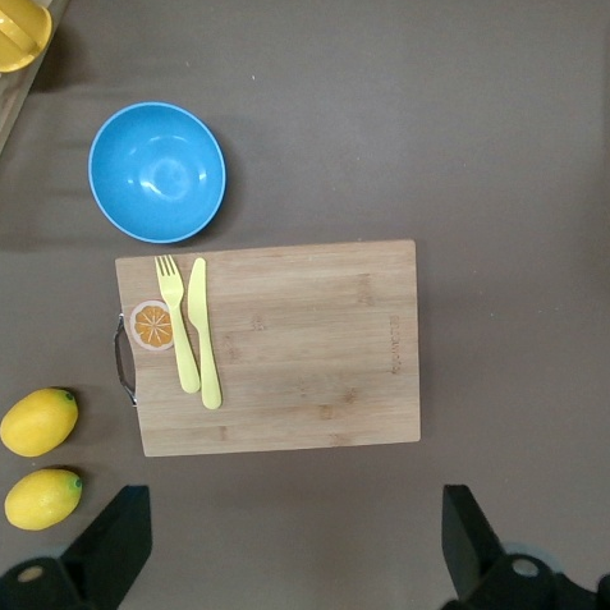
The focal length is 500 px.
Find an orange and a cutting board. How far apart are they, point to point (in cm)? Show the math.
Orange: pixel (150, 321), depth ≈ 54.9 cm
Cutting board: pixel (315, 322), depth ≈ 55.3 cm
Gap in the image plane ≈ 18.3 cm
Depth gap = 55.3 − 54.9 = 0.4 cm
Total distance = √(gap in the image plane² + depth gap²) = √(18.3² + 0.4²) = 18.3 cm
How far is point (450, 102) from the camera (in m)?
0.52
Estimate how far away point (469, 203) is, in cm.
54.2
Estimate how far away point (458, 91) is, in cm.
52.0
